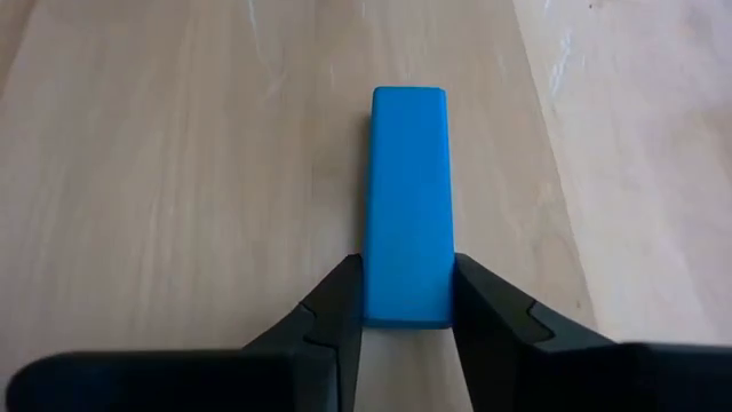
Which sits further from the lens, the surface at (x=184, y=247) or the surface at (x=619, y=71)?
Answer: surface at (x=619, y=71)
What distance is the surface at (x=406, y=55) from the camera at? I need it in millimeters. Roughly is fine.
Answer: 138
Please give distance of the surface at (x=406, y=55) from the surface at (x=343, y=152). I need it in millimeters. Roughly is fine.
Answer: 49
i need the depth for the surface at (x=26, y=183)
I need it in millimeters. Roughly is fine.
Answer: 96
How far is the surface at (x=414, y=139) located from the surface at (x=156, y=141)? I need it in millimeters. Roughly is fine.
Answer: 76
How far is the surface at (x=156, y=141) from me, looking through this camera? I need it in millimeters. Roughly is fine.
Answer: 107
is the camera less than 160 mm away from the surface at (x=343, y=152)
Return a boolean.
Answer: true
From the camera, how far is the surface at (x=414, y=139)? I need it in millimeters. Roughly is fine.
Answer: 112
